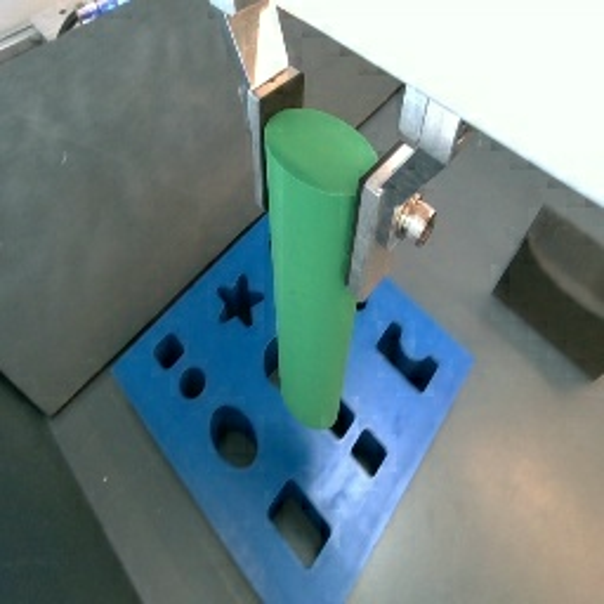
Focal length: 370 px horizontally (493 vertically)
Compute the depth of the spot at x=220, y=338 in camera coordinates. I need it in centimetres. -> I'd estimate 33.2 cm.
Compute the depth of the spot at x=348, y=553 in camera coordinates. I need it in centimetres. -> I'd estimate 26.2 cm.
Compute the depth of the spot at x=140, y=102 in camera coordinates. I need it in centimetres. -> I'd estimate 36.4 cm.
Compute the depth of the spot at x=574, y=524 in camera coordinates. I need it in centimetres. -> I'd estimate 32.2 cm.
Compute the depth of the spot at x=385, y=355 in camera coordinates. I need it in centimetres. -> I'd estimate 36.9 cm.
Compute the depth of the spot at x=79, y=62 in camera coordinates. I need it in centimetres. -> I'd estimate 33.3 cm.
